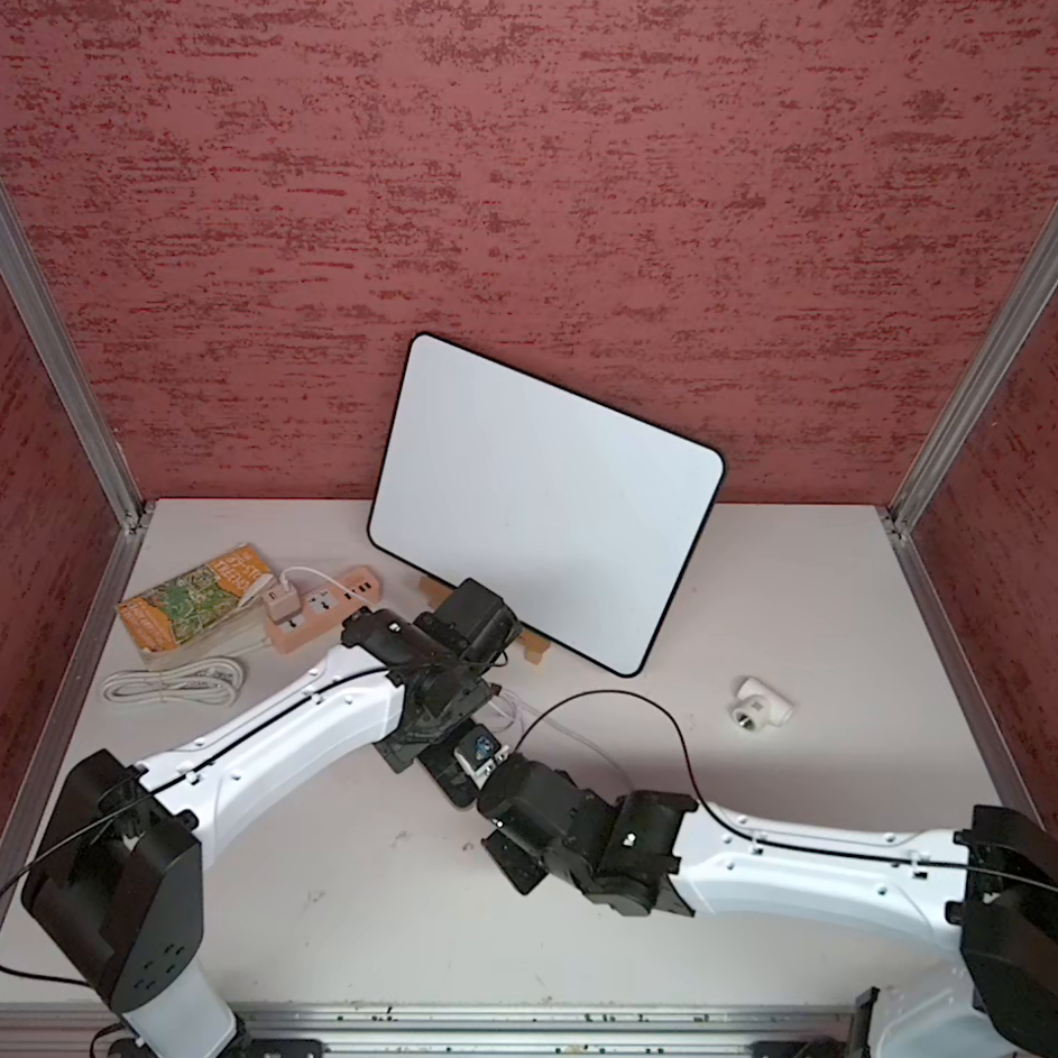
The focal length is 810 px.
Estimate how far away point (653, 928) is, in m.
0.85
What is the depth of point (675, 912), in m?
0.57
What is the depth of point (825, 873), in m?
0.50
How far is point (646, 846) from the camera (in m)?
0.58
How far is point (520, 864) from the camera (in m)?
0.73
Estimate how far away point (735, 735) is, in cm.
99.4
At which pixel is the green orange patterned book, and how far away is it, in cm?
(218, 607), 107.6 cm
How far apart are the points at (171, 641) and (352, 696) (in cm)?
57.5
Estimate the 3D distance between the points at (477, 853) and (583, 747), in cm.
18.4
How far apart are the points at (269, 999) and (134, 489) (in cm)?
77.5
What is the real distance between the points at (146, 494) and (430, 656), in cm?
84.1
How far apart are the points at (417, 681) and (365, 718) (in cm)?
5.0
